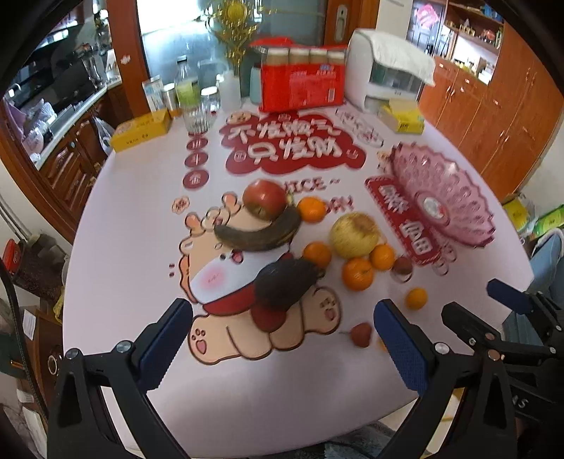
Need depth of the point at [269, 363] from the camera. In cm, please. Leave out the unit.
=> 23.4
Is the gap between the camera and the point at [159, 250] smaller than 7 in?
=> Nope.
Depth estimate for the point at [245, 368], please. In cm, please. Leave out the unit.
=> 23.0
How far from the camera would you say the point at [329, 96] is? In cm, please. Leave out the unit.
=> 55.0
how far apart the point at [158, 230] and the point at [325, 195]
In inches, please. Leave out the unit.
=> 11.9
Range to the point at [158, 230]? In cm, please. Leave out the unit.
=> 33.0
